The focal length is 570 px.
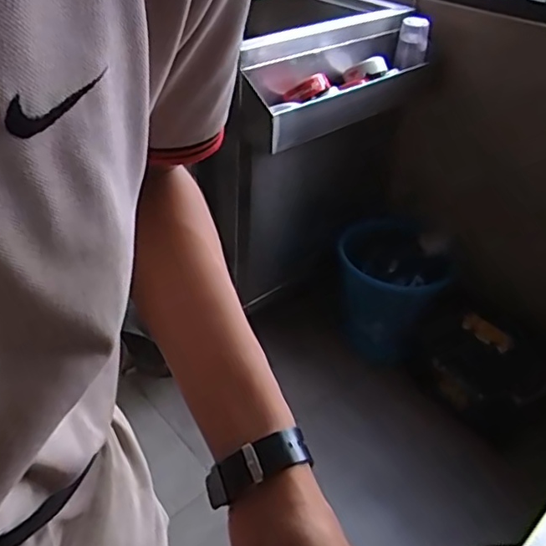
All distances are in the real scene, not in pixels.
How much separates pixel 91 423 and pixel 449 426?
4.401 feet

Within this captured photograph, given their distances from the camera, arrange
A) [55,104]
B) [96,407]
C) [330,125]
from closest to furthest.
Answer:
[55,104] < [96,407] < [330,125]

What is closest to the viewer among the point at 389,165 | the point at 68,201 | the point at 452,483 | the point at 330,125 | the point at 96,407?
the point at 68,201

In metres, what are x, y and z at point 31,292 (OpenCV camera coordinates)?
(-0.091, 0.006, 0.215)

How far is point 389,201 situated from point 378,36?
1.796 feet

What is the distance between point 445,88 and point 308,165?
1.636 ft

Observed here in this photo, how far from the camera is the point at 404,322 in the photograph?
1.615 m

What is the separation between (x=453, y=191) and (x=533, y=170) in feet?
0.754

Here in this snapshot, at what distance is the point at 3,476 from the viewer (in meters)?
0.243

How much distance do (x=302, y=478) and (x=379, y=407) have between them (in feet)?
4.454

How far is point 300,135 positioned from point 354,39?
383 mm

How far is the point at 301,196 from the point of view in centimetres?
184.2

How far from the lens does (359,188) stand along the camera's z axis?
1.759 m

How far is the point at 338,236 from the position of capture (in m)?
1.790

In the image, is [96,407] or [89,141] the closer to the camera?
[89,141]

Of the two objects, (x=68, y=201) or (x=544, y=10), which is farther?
(x=544, y=10)

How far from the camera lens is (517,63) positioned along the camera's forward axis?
52.22 inches

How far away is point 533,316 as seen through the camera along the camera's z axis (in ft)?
5.011

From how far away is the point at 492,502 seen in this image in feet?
4.587

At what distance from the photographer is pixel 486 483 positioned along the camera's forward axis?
4.648 feet

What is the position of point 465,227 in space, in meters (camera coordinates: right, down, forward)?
(0.545, -0.137, 1.629)

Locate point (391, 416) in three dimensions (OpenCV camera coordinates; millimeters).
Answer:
(313, 368, 1600)

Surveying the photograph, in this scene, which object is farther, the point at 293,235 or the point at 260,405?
the point at 293,235
